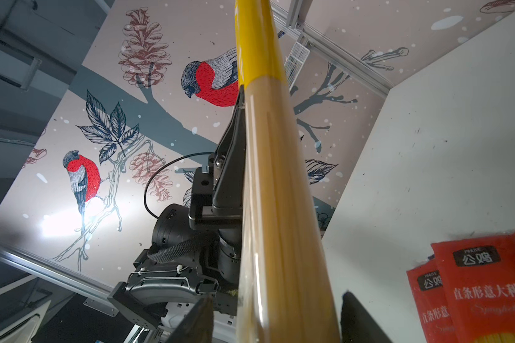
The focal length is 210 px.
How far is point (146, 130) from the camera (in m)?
0.702
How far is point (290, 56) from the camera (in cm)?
68.2
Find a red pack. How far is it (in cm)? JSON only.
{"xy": [497, 298], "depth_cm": 21.5}
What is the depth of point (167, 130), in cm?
71.1
